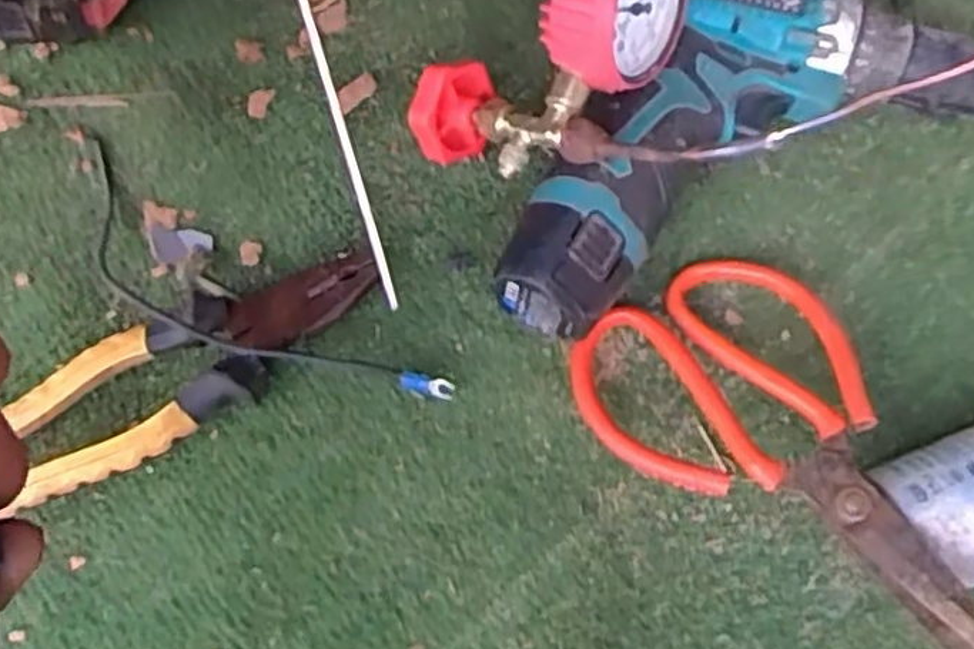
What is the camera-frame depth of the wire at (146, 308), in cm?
37.9
